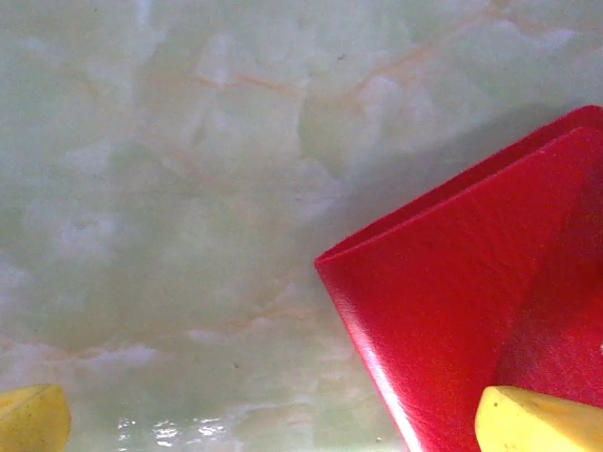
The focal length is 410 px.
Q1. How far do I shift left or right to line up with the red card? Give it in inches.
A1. Right by 1.7 inches

